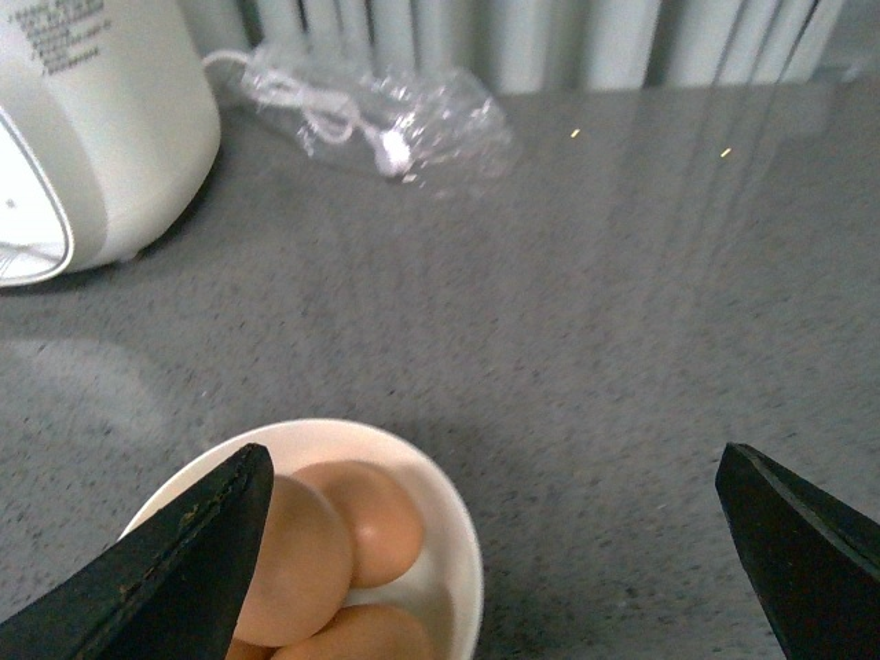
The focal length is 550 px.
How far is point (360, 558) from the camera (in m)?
0.179
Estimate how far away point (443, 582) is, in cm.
18.1
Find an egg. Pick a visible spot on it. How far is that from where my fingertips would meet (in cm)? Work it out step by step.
Where the fingertips would meet: at (484, 459), depth ≈ 10.0 cm
Egg: at (380, 514), depth ≈ 18.5 cm
Forward = object depth - fingertip depth = 18.5 - 10.0 = 8.5 cm
Right of the fingertips ≈ -2.9 cm
Down from the fingertips ≈ 3.8 cm
Straight-line distance = sqrt(forward^2 + right^2 + down^2) = sqrt(8.5^2 + (-2.9)^2 + 3.8^2) = 9.8 cm
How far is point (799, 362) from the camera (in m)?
0.276
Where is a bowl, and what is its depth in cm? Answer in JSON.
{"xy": [442, 590], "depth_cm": 18.1}
